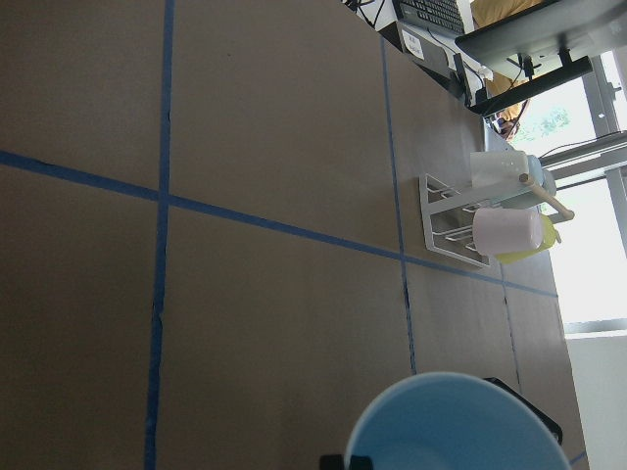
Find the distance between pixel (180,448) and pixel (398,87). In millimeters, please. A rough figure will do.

663 millimeters.

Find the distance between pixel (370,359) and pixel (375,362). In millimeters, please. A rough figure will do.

10 millimeters.

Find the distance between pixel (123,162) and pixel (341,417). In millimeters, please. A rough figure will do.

350 millimeters.

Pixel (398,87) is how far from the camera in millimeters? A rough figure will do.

797 millimeters.

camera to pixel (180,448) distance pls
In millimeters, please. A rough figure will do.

363 millimeters.

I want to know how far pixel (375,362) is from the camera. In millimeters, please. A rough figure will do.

578 millimeters.

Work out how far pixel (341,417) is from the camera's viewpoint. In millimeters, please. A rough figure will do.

510 millimeters.

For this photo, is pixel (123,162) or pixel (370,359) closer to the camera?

Pixel (123,162).

